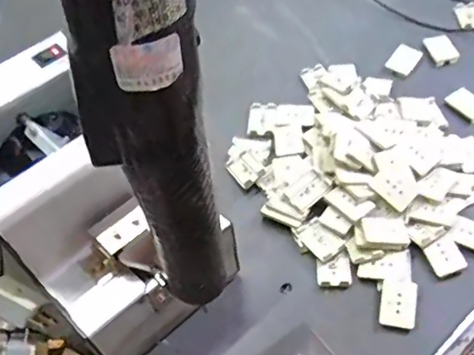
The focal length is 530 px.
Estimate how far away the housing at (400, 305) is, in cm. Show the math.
Edge pixels: (399, 279), (399, 329)
Real size ≈ 4.0 cm
Size in the image = 329 - 279 = 50 px
Distance = focal length · real size / size in the image = 530 · 4.0 / 50 = 42.4 cm
